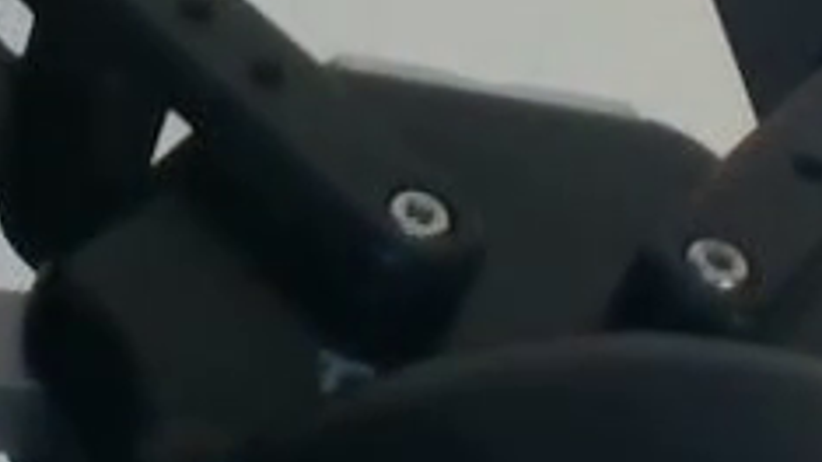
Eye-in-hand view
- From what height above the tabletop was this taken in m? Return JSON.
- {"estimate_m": 0.369}
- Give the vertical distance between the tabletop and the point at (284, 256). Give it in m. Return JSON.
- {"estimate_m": 0.269}
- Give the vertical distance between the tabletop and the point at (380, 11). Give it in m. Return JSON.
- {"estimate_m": 0.000}
